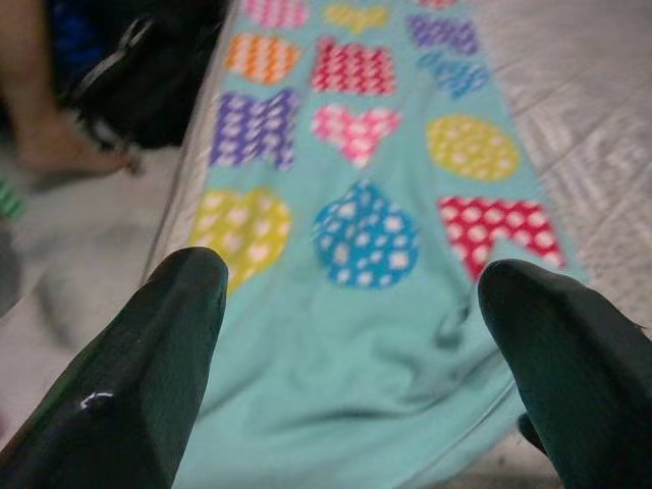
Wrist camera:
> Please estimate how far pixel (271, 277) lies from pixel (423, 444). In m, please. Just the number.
0.190
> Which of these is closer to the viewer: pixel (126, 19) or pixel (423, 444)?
pixel (423, 444)
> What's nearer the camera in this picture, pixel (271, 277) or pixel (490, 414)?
pixel (490, 414)
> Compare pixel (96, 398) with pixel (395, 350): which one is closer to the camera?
pixel (96, 398)
